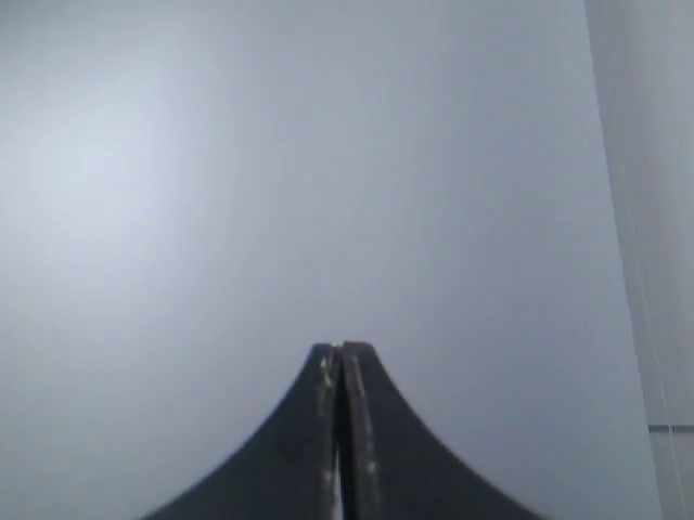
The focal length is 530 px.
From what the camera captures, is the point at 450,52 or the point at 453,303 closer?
the point at 453,303

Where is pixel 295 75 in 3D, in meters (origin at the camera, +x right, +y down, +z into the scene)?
(-0.056, -0.182, 0.601)

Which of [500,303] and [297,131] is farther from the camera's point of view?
[297,131]

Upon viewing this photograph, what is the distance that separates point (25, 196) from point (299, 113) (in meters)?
0.303

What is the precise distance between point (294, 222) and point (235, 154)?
0.100 meters

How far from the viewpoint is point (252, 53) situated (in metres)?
0.606

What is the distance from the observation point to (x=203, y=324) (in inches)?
21.32

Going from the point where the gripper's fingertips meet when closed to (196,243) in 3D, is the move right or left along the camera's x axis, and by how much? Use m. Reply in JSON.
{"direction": "left", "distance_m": 0.155}

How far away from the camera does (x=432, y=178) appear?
57.6 cm

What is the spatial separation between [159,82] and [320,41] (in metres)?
0.185

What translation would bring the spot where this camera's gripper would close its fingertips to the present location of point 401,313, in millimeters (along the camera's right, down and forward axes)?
(58, 46, 425)

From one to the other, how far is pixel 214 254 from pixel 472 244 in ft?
0.885

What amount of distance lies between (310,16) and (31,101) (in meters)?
0.322

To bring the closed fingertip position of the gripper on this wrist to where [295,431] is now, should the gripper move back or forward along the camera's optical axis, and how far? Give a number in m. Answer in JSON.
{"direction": "back", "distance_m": 0.040}

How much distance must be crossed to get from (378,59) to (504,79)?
14.2cm

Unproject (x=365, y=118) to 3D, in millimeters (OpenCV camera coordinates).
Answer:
(23, -132, 590)

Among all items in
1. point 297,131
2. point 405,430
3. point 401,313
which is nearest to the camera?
point 405,430

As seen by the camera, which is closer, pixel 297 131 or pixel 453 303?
pixel 453 303

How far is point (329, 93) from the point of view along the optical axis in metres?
0.596

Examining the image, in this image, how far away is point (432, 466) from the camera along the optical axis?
0.236ft

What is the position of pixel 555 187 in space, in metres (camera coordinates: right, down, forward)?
(0.224, -0.053, 0.573)

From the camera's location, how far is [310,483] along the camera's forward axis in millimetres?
67

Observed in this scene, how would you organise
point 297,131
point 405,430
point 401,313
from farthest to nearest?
point 297,131 > point 401,313 > point 405,430

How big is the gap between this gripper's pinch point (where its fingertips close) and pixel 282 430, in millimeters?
41

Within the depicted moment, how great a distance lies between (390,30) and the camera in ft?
2.009

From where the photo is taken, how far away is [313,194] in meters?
0.572

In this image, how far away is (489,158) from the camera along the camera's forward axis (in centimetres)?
58.1
